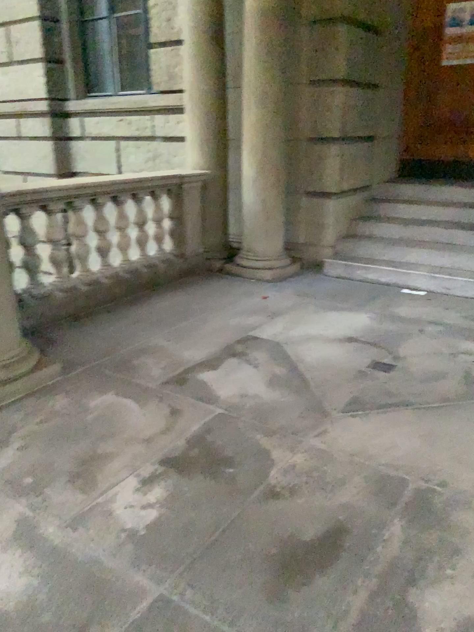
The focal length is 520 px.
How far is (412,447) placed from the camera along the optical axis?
7.90ft

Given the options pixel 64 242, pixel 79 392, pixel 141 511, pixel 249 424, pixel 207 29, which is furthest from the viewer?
pixel 207 29

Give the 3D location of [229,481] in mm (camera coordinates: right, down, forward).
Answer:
(-26, 715, 2174)

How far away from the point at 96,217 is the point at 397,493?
126 inches

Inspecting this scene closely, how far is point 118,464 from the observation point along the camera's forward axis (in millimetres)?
2285

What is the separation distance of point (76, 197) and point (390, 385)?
2.68 meters

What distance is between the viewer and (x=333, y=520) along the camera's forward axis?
6.37 ft

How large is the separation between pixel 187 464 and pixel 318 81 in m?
4.05

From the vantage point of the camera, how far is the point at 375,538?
6.09ft

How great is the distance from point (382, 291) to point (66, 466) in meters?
3.22

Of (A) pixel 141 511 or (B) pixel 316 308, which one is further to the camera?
(B) pixel 316 308

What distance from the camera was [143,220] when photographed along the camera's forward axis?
476cm

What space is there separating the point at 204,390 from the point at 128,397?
16.7 inches

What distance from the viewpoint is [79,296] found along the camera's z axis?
4.18 m

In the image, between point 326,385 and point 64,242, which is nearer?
point 326,385

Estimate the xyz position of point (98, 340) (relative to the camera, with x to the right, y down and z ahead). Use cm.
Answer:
(-95, 22, 362)

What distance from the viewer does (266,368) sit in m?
3.24

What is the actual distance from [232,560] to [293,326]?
2288 mm

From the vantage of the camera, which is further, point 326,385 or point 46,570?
point 326,385

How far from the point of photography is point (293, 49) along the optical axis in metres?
4.72

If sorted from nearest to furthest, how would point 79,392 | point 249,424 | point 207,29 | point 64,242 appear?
point 249,424, point 79,392, point 64,242, point 207,29

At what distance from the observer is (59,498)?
2.08 meters

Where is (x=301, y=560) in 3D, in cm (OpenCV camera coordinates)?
(22, 85, 176)
